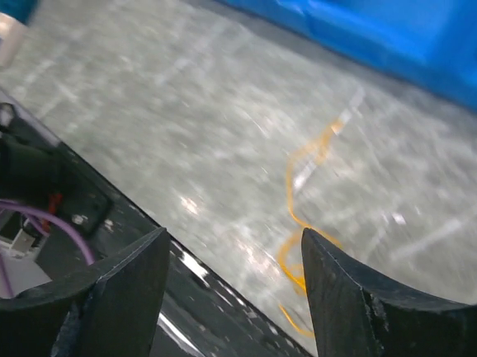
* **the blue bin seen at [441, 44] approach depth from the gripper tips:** 12.8 cm
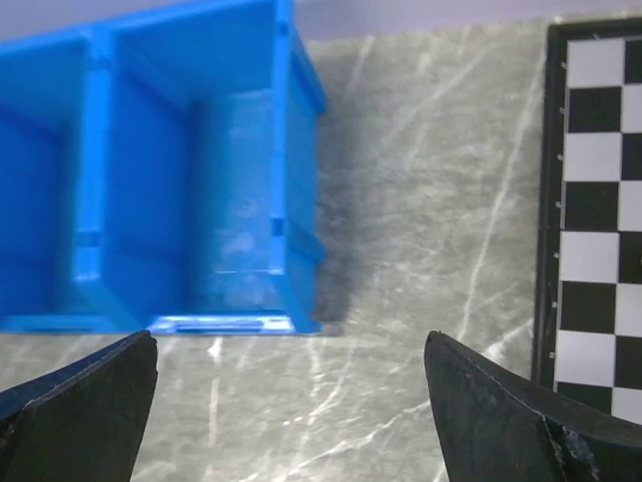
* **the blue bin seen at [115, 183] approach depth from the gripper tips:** 19.7 cm
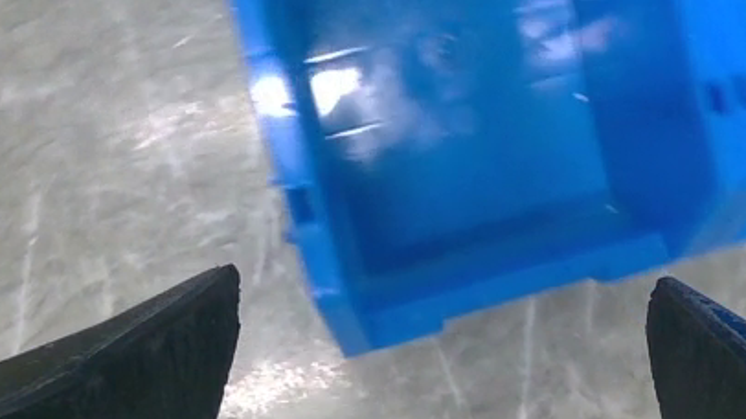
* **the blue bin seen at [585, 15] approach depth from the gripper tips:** 19.0 cm
